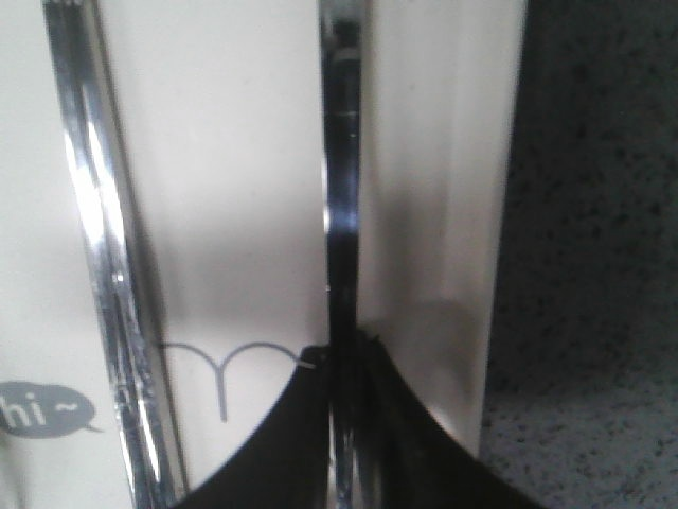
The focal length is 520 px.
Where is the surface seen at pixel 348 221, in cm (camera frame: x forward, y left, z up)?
(11.3, -0.3, 0.5)

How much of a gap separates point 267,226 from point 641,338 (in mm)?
91

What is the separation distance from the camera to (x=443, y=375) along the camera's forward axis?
0.420 ft

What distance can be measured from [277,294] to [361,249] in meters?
0.02

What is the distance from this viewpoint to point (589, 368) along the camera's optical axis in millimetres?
127

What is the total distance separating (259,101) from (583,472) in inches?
4.86

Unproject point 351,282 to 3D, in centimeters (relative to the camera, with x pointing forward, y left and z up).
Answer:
(11.8, -0.3, -0.9)

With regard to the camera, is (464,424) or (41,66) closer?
(41,66)

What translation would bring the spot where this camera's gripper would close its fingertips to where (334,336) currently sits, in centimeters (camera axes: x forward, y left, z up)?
(0.5, 0.3, 1.0)

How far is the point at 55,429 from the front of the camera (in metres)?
0.14

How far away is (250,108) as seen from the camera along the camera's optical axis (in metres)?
0.11

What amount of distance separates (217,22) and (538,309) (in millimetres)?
94

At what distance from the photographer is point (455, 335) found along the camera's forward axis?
0.12 metres

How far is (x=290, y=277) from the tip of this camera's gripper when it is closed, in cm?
2.8

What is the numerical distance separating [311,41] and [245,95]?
0.68 inches

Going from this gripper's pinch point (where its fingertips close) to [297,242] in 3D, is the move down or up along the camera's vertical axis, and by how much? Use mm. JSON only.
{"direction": "up", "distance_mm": 32}

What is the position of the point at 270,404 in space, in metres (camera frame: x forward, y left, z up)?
(0.134, 0.017, -0.042)

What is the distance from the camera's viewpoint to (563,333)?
0.407 ft

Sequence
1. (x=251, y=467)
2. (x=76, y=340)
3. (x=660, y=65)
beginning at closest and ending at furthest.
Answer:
(x=251, y=467)
(x=660, y=65)
(x=76, y=340)

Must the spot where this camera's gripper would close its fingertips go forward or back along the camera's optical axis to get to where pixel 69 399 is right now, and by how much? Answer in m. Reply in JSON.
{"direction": "forward", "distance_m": 0.020}

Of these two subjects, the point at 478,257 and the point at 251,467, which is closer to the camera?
the point at 251,467

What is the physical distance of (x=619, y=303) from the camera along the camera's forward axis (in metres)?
0.12

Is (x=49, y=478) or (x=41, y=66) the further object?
(x=49, y=478)

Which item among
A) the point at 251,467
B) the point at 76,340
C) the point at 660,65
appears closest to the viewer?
the point at 251,467

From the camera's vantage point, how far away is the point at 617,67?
0.10m

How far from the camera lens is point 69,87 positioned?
4.28 inches
